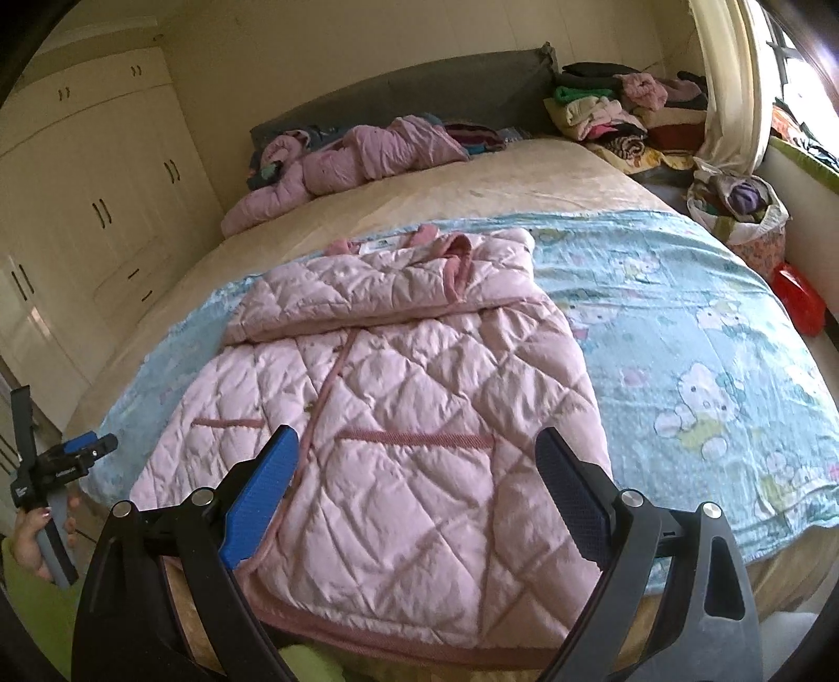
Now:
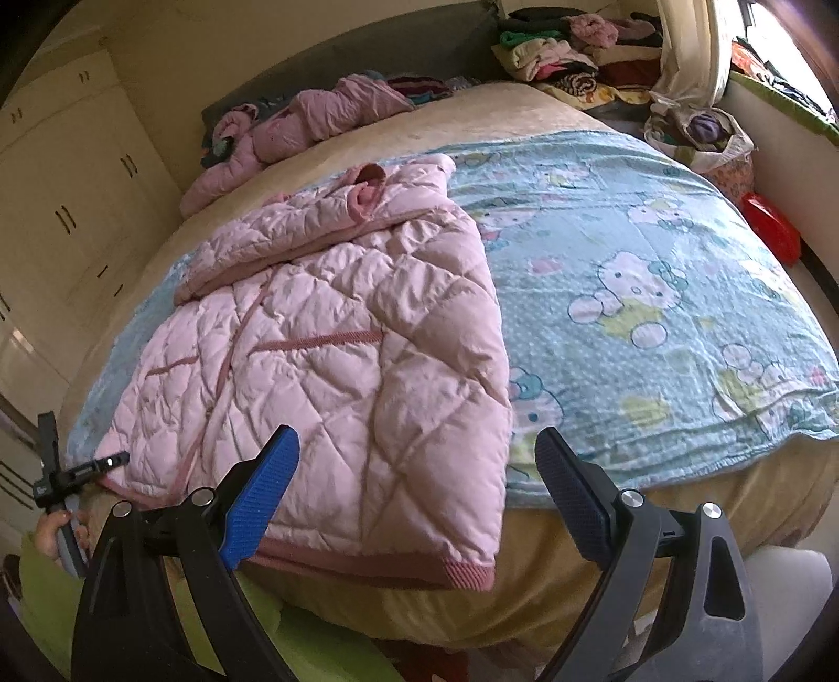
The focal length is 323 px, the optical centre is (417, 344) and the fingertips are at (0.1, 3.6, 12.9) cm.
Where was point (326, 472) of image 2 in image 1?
[449, 580]
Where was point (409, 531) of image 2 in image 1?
[540, 632]
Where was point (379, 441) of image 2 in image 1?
[500, 551]
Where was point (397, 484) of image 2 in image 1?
[523, 591]
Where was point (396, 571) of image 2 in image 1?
[516, 661]
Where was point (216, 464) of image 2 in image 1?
[308, 558]
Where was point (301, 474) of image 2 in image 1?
[421, 580]
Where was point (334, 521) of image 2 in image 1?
[455, 622]
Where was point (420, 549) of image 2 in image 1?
[550, 645]
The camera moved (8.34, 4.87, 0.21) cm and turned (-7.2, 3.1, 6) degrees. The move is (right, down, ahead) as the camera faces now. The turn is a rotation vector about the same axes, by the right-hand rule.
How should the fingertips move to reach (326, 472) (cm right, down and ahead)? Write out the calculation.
In image 1: (449, 580)
Lens distortion: too large to triangulate
Depth by eye ~ 18.8 cm
Right of the camera ~ -5.7 cm
Down from the camera ~ 8.2 cm
Offset = (right, down, depth) - fingertips = (-5.7, 8.2, 18.8) - (0.1, 3.6, 12.9) = (-5.8, 4.6, 5.9) cm
Would the fingertips close on that exact spot? no
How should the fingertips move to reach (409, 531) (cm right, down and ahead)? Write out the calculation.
In image 1: (540, 632)
Lens distortion: too large to triangulate
Depth by eye ~ 14.9 cm
Right of the camera ~ -0.4 cm
Down from the camera ~ 9.8 cm
Offset = (right, down, depth) - fingertips = (-0.4, 9.8, 14.9) - (0.1, 3.6, 12.9) = (-0.5, 6.2, 2.0) cm
Would the fingertips close on that exact spot? no
